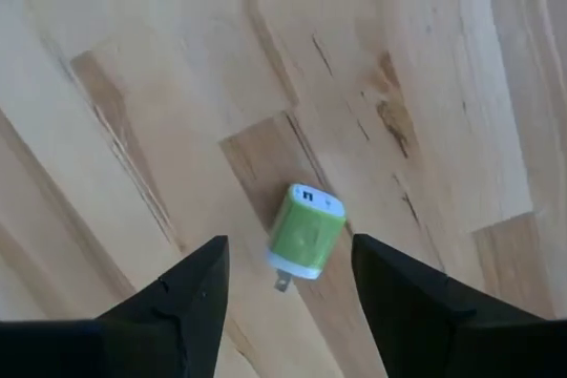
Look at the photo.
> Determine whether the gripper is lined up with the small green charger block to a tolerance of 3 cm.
yes
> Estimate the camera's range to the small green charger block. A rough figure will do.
15 cm
